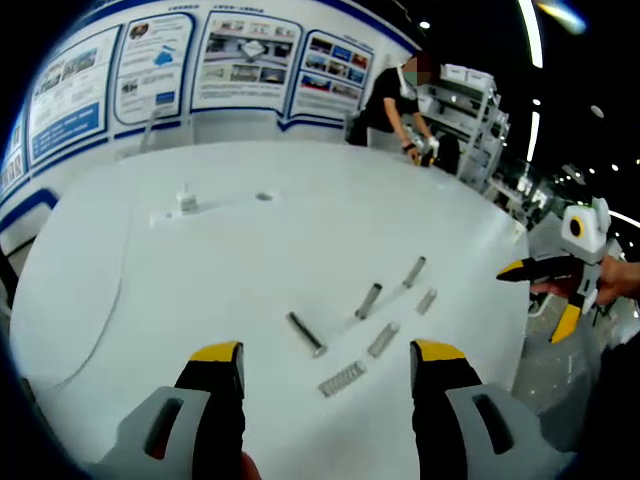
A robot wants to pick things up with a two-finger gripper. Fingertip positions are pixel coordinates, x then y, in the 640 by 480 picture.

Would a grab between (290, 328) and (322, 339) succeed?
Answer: No

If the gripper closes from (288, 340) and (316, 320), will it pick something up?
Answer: Yes

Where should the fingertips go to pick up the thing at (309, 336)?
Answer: [[293, 342], [316, 324]]

